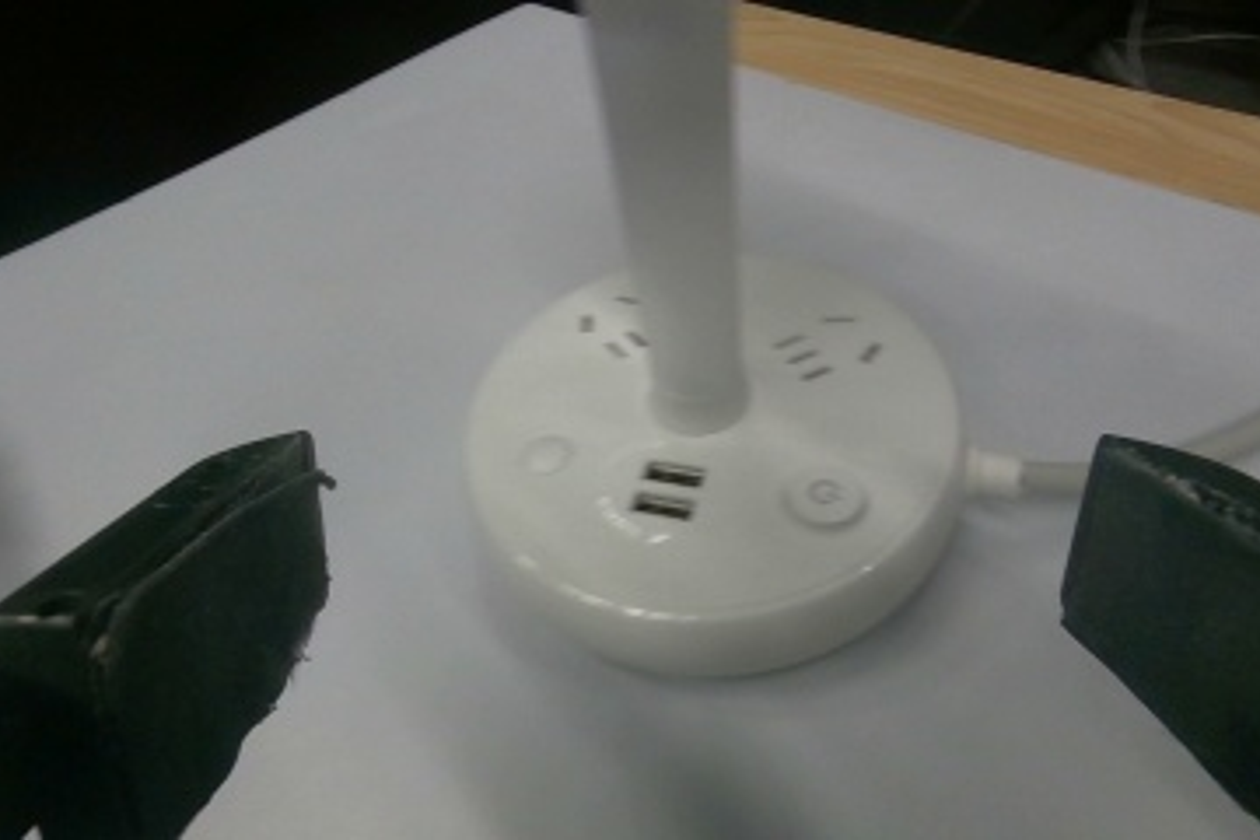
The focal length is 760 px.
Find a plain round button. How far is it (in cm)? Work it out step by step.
Position in the image: (824, 491)
Opposite edges: (785, 498), (866, 498)
Apparent size = 866 − 785 = 81 px
Physical size ≈ 1.6 cm
Distance from the camera = focal length × physical size ÷ apparent size = 760 × 1.6 ÷ 81 = 15.0 cm
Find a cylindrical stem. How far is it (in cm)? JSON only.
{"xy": [659, 40], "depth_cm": 11.1}
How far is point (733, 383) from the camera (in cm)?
16.6
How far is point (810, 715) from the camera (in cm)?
15.7
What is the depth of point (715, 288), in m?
0.145
